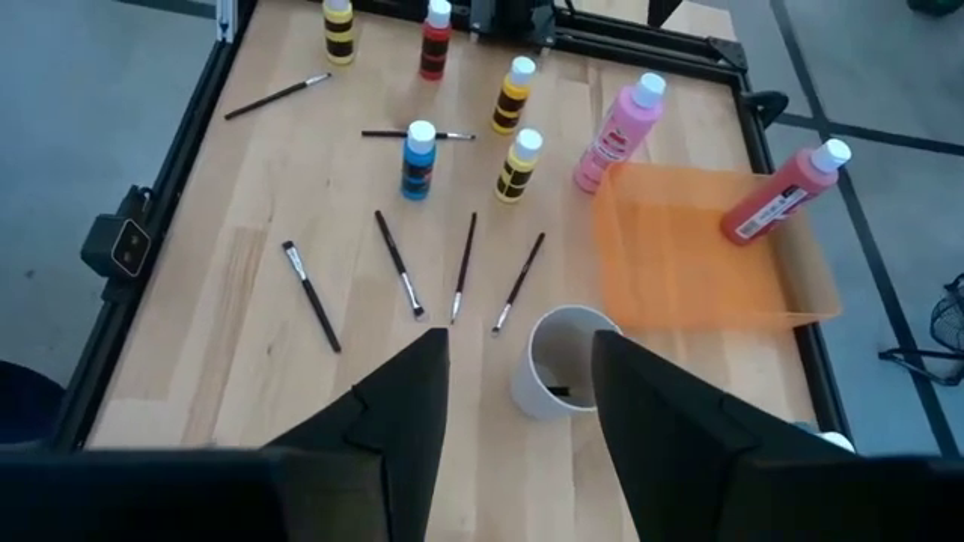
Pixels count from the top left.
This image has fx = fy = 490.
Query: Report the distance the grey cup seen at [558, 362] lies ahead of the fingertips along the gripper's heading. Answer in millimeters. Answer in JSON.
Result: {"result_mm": 322}
